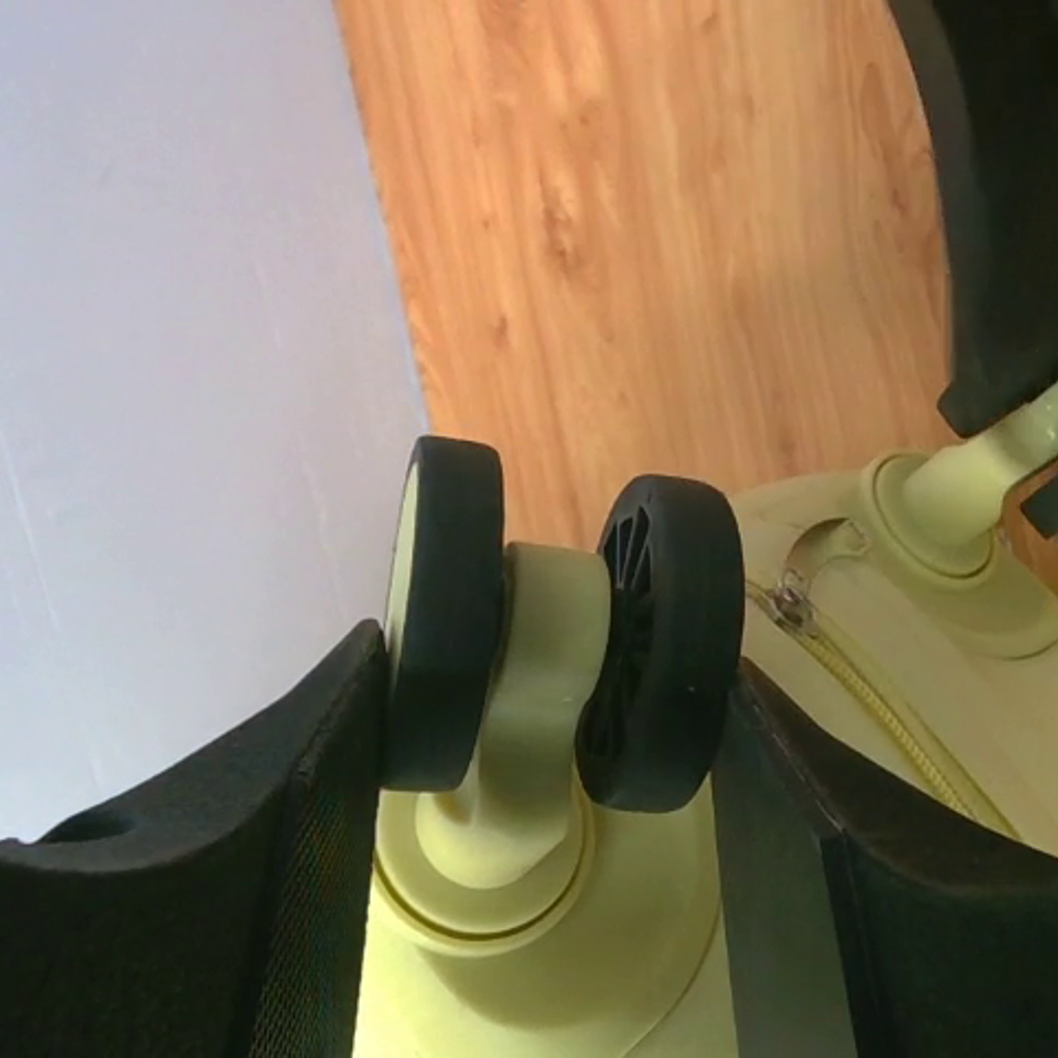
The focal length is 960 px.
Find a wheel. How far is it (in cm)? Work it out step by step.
Location: (649, 728)
Endpoints: (643, 810), (685, 482)
Apparent size = sqrt((685 - 643)**2 + (810 - 482)**2) = 331 px
Physical size ~ 4.9 cm
Depth = focal length * physical size / apparent size = 960 * 4.9 / 331 = 14.2 cm
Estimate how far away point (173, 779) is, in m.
0.090
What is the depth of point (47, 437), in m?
0.455
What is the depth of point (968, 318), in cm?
17.8
